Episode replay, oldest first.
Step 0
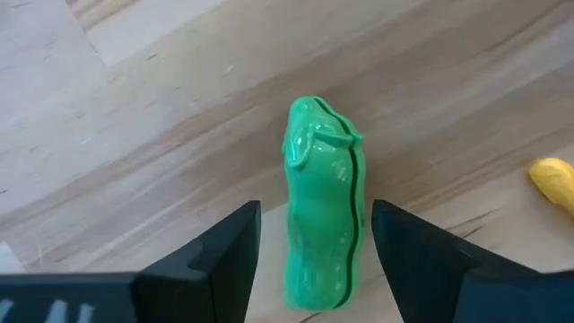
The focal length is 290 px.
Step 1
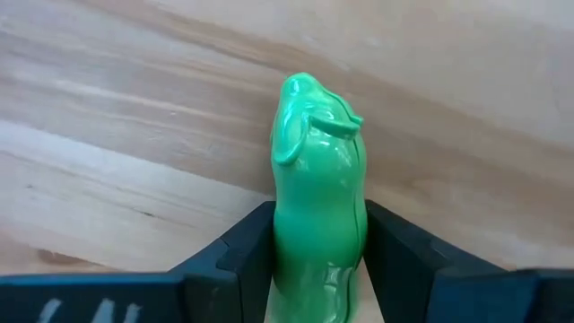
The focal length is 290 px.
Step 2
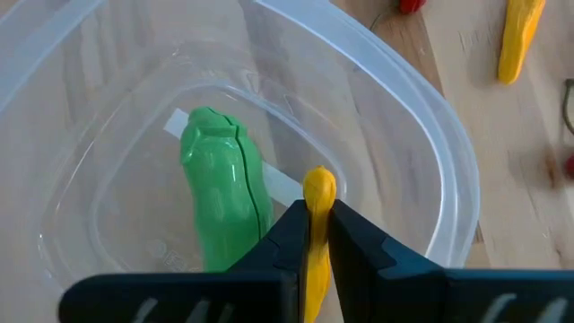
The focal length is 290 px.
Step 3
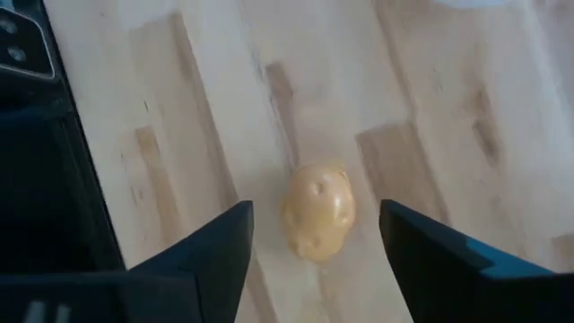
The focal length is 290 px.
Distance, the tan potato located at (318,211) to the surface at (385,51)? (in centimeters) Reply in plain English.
Close to 11 centimeters.
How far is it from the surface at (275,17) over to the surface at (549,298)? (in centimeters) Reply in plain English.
Straight line: 19 centimeters.
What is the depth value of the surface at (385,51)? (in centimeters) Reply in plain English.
Looks like 19 centimeters.
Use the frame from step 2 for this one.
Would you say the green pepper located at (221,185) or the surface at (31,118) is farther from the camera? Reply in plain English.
The surface at (31,118) is further.
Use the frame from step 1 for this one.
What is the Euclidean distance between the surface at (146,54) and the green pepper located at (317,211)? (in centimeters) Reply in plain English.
Close to 8 centimeters.
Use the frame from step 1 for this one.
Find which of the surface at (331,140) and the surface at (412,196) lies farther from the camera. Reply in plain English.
The more distant is the surface at (412,196).
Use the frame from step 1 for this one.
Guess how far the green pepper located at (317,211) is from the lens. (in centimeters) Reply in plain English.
Depth: 8 centimeters.
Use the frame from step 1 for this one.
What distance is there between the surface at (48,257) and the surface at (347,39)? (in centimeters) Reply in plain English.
Around 14 centimeters, point to point.
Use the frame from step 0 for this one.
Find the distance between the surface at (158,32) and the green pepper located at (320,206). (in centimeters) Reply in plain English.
About 10 centimeters apart.
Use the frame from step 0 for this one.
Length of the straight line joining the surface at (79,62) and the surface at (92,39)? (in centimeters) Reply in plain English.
They're about 1 centimeter apart.
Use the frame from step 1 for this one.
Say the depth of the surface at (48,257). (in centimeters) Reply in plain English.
Its depth is about 11 centimeters.
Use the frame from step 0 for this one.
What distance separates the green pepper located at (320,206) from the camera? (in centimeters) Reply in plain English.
About 11 centimeters.
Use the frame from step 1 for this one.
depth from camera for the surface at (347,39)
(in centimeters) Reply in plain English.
Close to 10 centimeters.
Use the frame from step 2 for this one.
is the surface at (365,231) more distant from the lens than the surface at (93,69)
nope
